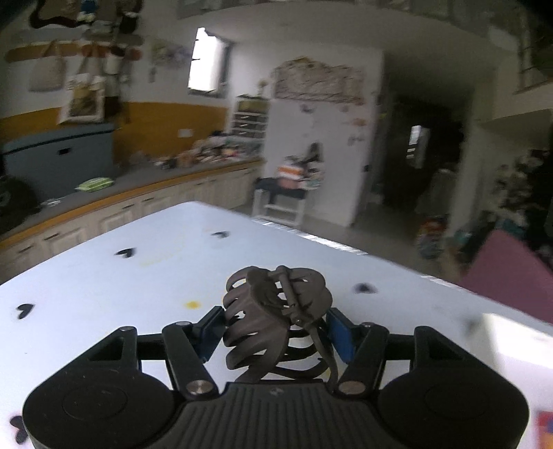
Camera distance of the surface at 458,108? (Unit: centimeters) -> 254.5
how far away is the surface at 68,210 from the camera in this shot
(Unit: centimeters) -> 95.3
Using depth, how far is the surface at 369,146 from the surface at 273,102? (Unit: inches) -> 44.2
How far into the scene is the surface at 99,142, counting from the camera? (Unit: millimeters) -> 1174
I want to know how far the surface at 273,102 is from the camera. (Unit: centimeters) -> 246.8
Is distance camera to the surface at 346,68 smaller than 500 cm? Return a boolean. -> true
